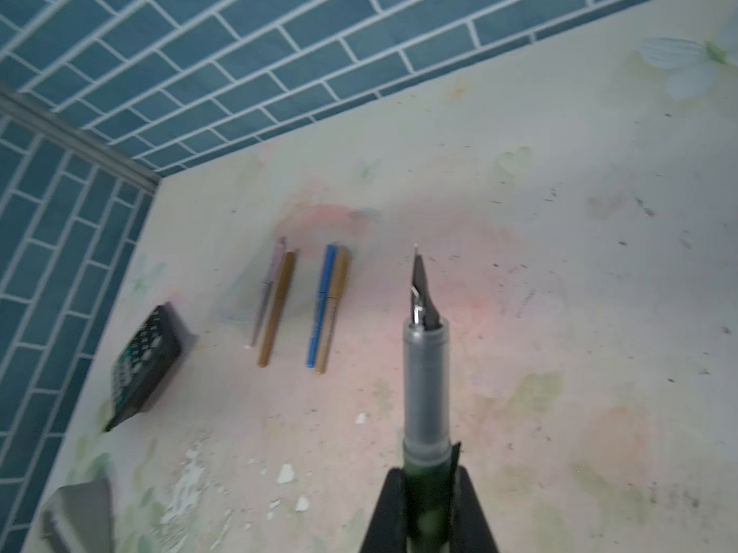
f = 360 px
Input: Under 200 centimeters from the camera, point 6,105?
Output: Yes.
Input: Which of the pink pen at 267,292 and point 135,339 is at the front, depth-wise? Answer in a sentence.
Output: Comparing the pink pen at 267,292 with point 135,339, the nearer to the camera is the pink pen at 267,292.
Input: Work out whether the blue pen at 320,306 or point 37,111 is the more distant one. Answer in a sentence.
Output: In terms of distance to the camera, between the blue pen at 320,306 and point 37,111 the larger belongs to point 37,111.
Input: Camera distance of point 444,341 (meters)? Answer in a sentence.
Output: In this image, the depth of point 444,341 is roughly 0.080 meters.
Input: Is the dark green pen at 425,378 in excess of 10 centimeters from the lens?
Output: No.
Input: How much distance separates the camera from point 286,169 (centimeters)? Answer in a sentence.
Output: In this image, the depth of point 286,169 is roughly 57.8 centimeters.
